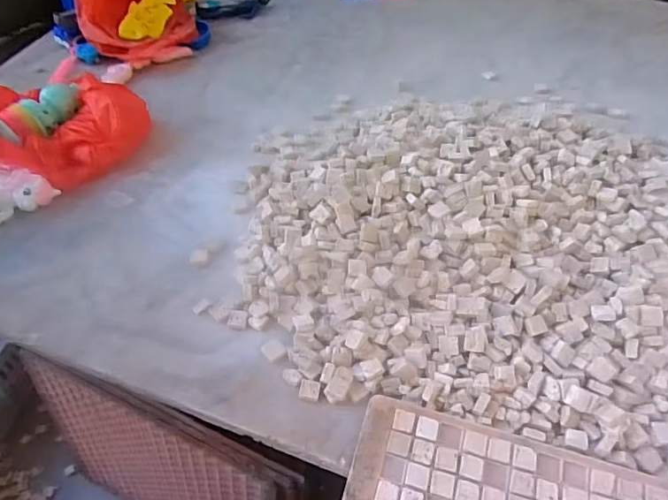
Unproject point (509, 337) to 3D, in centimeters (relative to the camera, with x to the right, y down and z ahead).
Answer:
(13.9, 7.0, 41.6)

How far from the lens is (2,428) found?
2.621 ft

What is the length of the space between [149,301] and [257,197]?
0.511ft

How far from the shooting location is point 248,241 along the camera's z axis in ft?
1.628

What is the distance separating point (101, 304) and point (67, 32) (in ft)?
1.523

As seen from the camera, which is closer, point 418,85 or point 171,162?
point 171,162

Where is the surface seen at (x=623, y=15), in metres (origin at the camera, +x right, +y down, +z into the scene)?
(0.466, -0.379, 0.864)

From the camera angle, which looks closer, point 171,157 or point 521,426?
point 521,426

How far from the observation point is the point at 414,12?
33.34 inches

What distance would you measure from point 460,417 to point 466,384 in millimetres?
25

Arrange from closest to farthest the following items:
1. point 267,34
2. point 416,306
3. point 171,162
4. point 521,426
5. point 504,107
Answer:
1. point 521,426
2. point 416,306
3. point 171,162
4. point 504,107
5. point 267,34

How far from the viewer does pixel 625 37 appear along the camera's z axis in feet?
2.655

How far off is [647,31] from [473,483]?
790mm

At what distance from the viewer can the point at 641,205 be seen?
0.472 meters

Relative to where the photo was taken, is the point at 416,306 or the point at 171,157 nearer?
the point at 416,306

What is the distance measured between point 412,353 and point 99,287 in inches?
11.35

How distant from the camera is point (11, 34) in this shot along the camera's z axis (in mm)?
1468

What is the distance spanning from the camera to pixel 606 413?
1.236 feet

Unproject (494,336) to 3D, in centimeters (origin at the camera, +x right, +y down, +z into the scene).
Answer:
(12.7, 6.9, 41.6)

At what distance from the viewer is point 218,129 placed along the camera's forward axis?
0.624m

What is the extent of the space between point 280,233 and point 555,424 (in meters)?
0.276

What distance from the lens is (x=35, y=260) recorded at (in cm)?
47.7

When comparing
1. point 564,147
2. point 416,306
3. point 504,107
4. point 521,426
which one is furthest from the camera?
point 504,107
